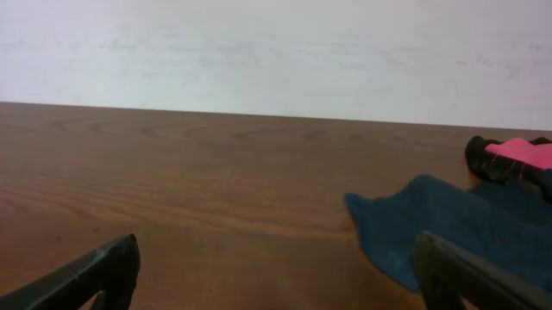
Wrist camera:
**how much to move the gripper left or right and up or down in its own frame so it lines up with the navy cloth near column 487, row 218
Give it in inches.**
Move the gripper 9.0 inches to the right and 4.5 inches down.

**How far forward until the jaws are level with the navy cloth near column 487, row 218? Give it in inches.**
Still 6.8 inches.

